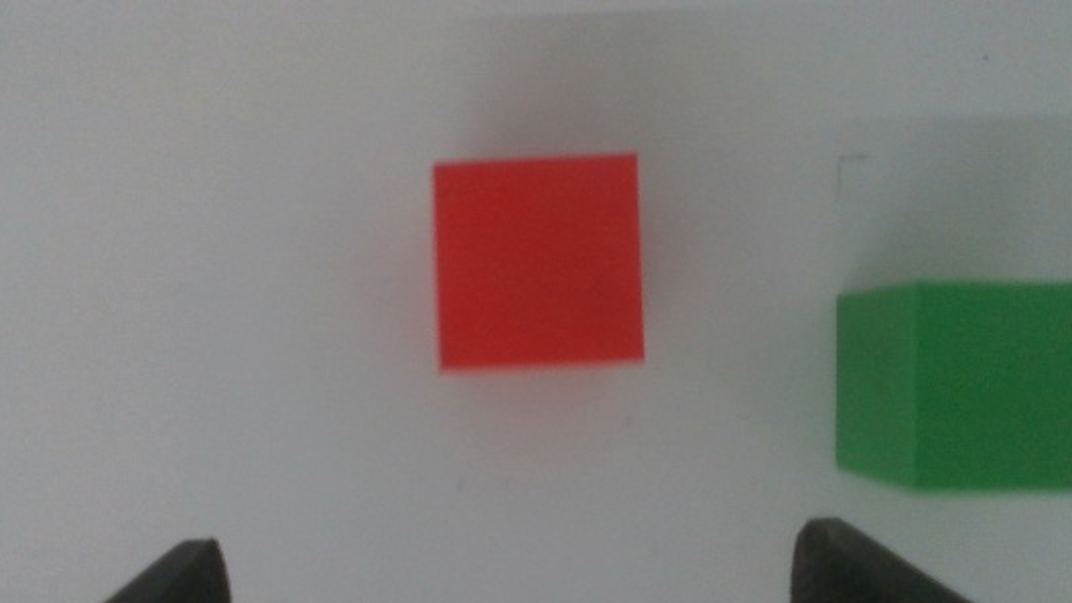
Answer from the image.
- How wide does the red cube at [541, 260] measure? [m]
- About 0.049 m, judging by the image.
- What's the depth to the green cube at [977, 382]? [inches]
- I'd say 8.7 in.
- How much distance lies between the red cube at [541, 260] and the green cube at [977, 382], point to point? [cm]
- Estimated: 10.8 cm.
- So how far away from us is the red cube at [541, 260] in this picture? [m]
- Maybe 0.219 m.
